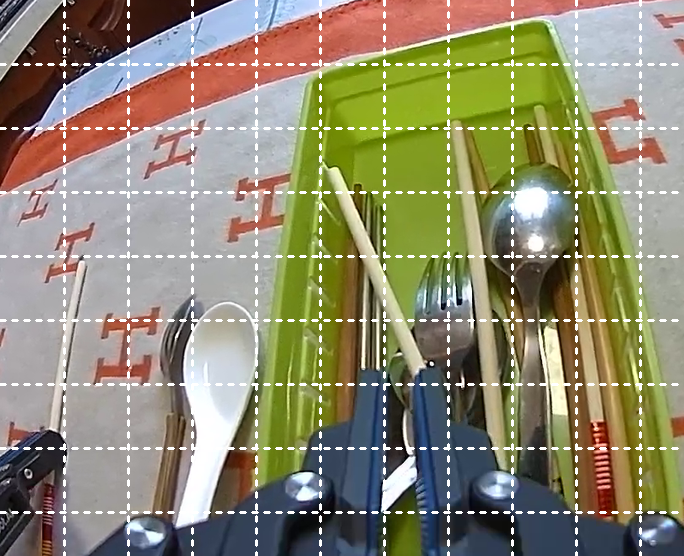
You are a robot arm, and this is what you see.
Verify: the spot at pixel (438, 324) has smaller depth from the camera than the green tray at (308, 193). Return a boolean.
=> True
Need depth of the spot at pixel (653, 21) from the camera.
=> About 9.2 inches.
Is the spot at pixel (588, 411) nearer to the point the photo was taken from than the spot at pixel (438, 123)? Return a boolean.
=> True
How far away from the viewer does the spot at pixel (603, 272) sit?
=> About 6.5 inches.
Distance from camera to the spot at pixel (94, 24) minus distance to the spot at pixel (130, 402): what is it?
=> About 18.4 inches.
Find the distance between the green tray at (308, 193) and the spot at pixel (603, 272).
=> About 4.7 inches.
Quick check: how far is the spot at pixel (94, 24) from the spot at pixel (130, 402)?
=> About 29.0 inches.
